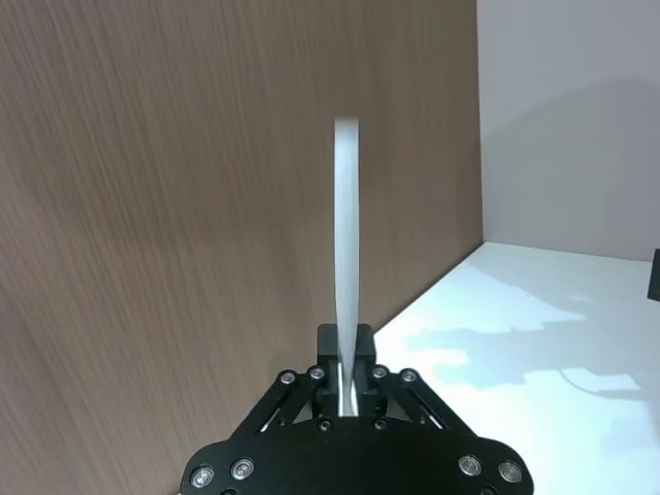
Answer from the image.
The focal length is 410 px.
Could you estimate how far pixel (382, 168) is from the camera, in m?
0.504 meters
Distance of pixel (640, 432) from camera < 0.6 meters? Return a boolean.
true
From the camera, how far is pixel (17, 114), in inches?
9.1 inches
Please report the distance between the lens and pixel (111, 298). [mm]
287 millimeters
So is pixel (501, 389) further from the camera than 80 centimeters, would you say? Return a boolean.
false
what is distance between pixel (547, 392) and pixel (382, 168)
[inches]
12.0 inches
